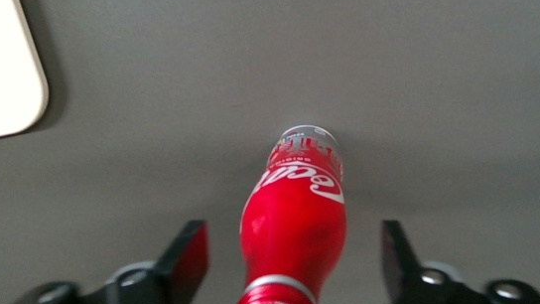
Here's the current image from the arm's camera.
(1) Is the pale tray located at [10, 64] left or right of the robot hand? Use a full sentence.
Solution: Relative to my fingers, the pale tray located at [10, 64] is on my left.
(2) In the approach direction, what's the distance between the fingertips and the pale tray located at [10, 64]? Use a full sentence.
Solution: The remaining forward travel before the fingers are even with the pale tray located at [10, 64] is 13.1 cm.
(3) Using the camera on the wrist, should the hand be nudged up or down to point right at the pale tray located at [10, 64]? Use a full sentence.
Solution: Seen from the hand camera, aiming at the pale tray located at [10, 64] calls for a shift up.
